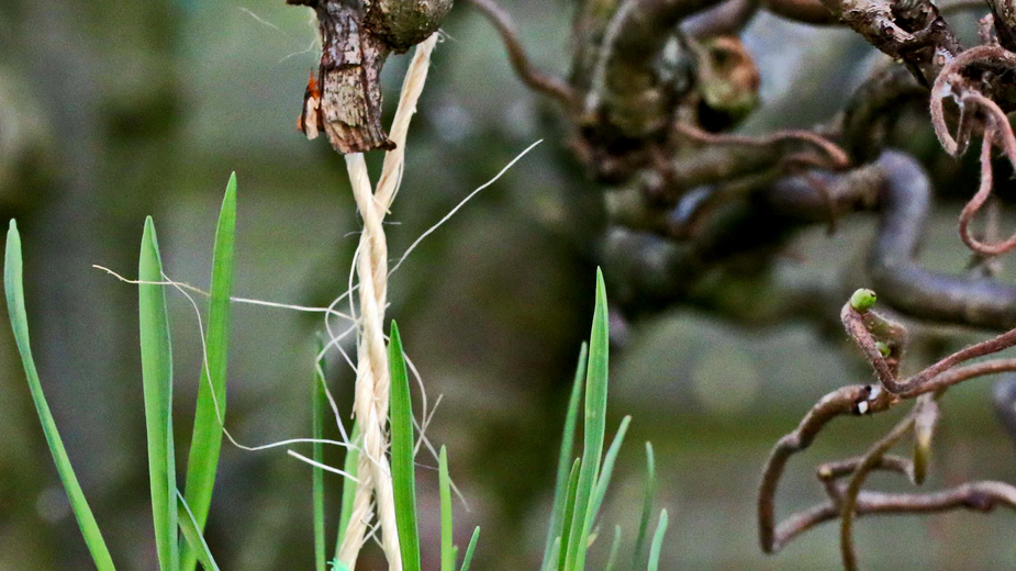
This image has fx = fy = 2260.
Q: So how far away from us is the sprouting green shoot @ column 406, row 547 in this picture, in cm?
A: Roughly 27.2 centimeters from the viewpoint.
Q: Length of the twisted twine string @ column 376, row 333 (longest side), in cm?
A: Somewhere around 6.8 centimeters.
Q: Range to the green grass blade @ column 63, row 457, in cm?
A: Its depth is about 28.2 centimeters.
